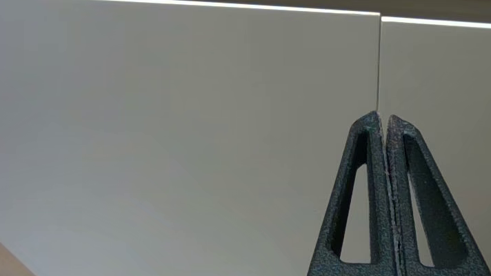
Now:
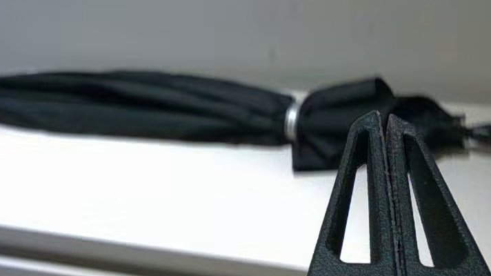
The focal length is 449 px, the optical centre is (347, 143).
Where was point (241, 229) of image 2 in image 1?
out of view
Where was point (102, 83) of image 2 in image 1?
out of view
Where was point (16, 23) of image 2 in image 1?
out of view
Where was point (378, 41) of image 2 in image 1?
out of view
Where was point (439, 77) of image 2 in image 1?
out of view
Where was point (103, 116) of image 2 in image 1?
out of view
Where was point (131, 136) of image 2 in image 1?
out of view
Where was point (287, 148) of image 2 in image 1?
out of view
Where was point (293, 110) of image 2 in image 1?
out of view
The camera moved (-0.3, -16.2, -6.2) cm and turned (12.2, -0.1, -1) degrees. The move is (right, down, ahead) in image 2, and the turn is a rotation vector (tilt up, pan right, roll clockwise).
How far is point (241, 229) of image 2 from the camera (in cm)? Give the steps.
Match in image 1: out of view, so can't triangulate
Depth by eye: about 37.4 cm
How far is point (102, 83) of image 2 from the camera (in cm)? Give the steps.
Match in image 1: out of view, so can't triangulate
Depth by eye: about 48.6 cm
